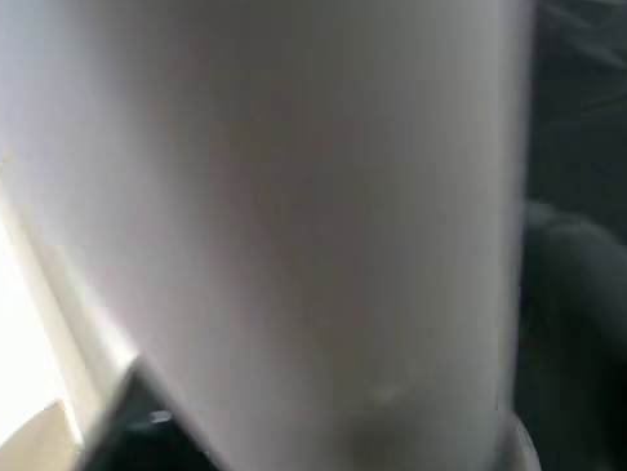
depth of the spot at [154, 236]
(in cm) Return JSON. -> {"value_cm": 8.5}
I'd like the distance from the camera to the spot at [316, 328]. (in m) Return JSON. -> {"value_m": 0.087}
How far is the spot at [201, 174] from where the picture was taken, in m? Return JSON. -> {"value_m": 0.074}
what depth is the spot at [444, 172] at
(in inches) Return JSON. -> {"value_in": 2.5}
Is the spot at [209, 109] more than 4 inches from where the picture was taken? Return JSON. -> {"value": false}
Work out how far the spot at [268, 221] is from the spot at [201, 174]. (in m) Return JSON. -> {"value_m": 0.012}
